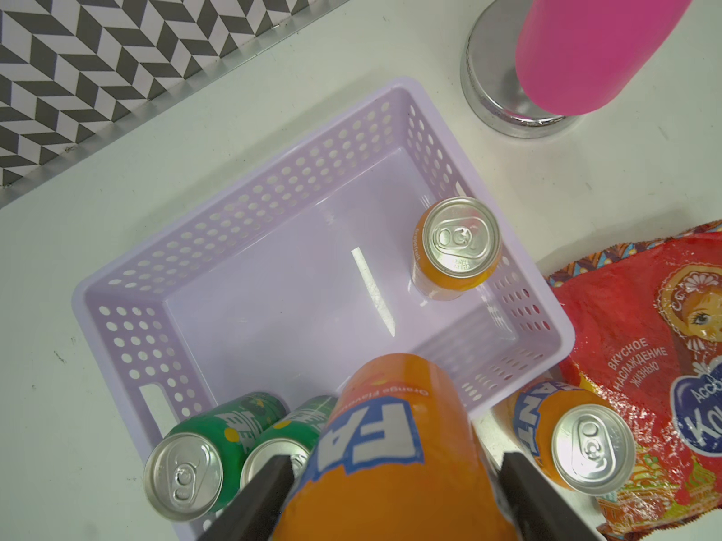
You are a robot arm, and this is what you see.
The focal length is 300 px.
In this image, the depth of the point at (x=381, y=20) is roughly 370 mm.
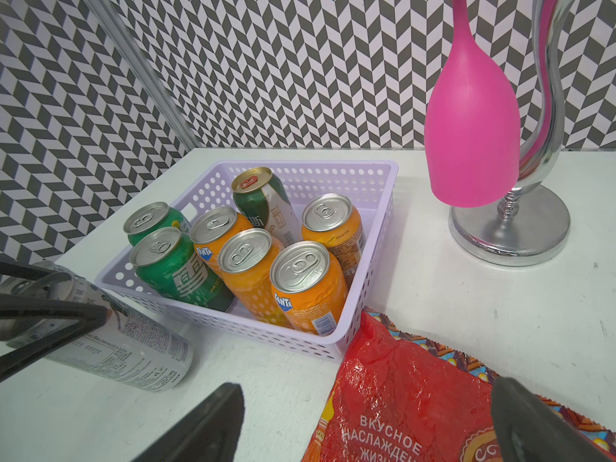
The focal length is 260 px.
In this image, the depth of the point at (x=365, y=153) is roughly 526 mm.
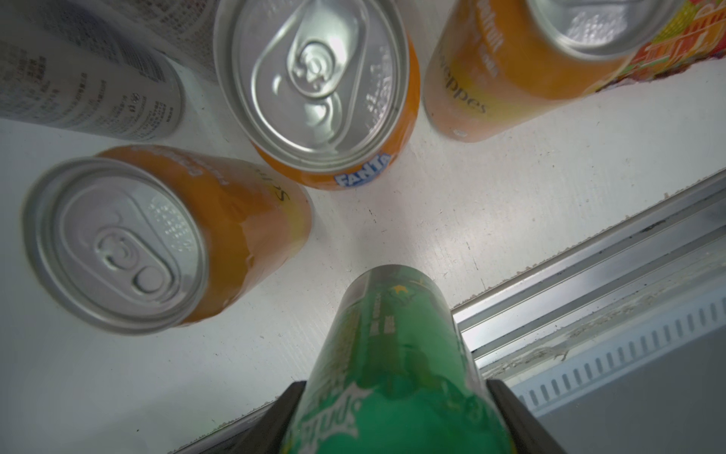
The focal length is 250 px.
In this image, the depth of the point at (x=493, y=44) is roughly 91 mm.
